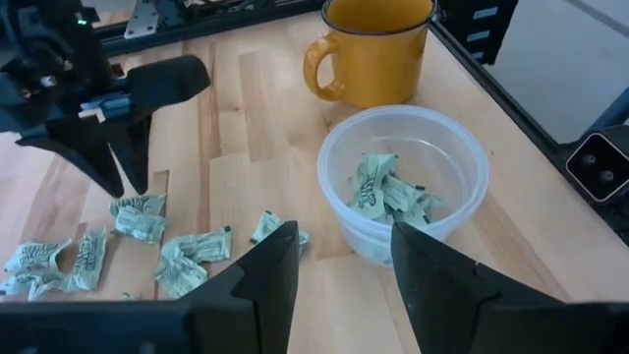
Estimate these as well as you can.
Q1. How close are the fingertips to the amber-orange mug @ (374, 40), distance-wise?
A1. About 235 mm straight-line.

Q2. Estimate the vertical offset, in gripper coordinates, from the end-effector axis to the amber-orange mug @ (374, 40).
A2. Move the gripper 76 mm up.

